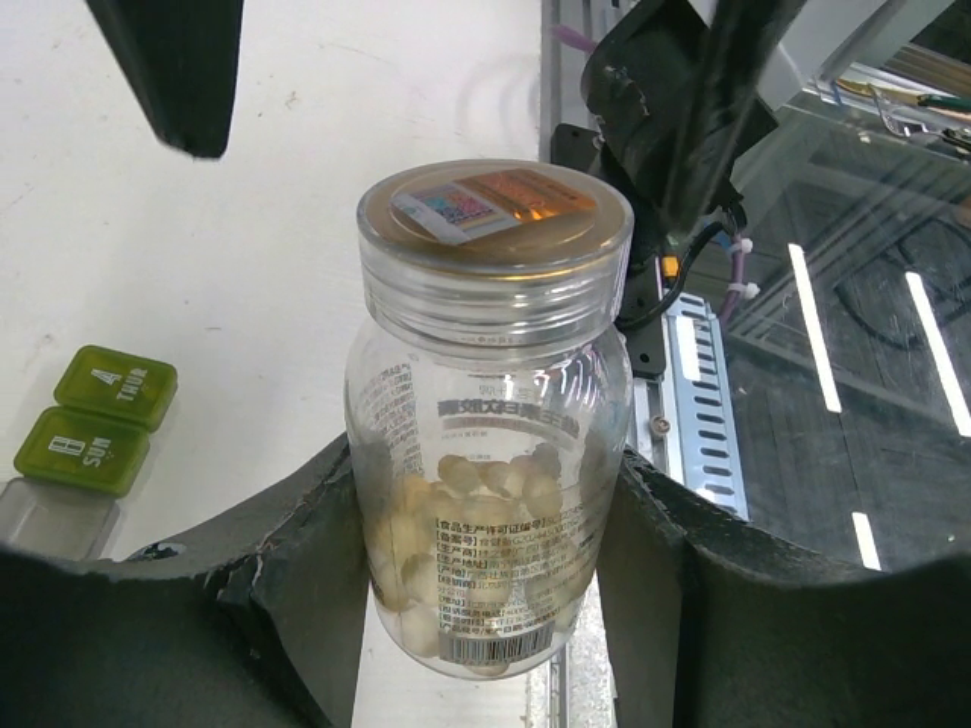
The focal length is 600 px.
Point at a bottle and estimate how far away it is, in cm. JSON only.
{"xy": [487, 385], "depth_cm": 8.3}
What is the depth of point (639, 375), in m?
0.349
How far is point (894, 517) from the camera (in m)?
0.352
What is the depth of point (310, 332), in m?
0.306
